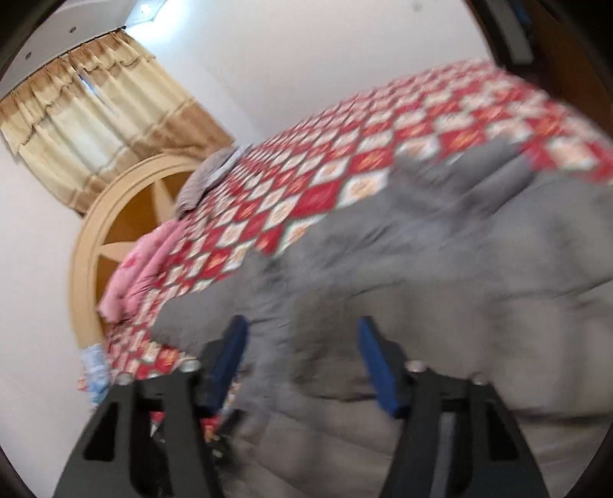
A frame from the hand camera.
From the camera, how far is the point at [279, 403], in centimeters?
18.6 cm
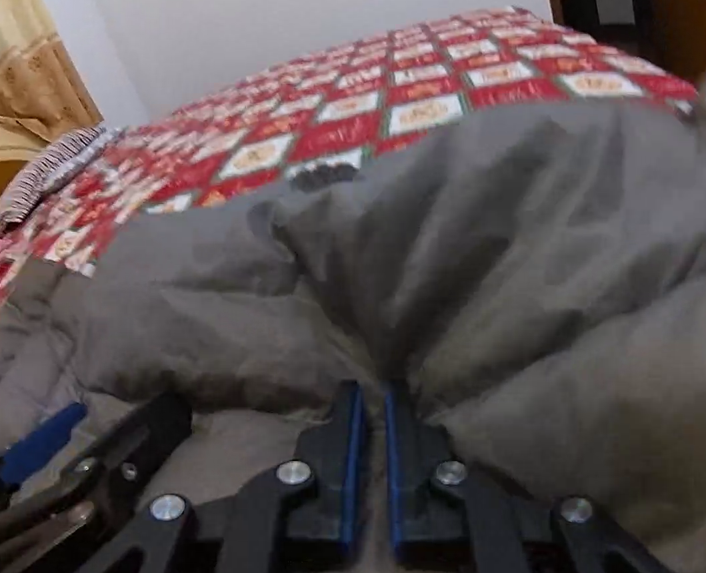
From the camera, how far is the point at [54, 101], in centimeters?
140.4 cm
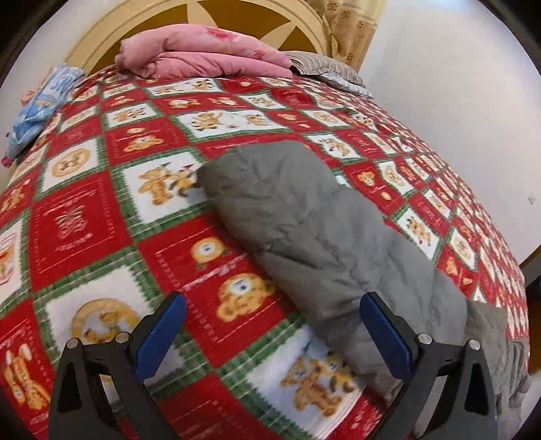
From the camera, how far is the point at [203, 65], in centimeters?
37.7 cm
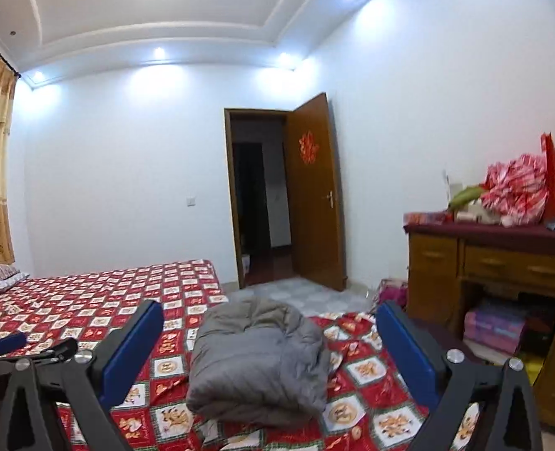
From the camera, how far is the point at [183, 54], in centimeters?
214.1 cm
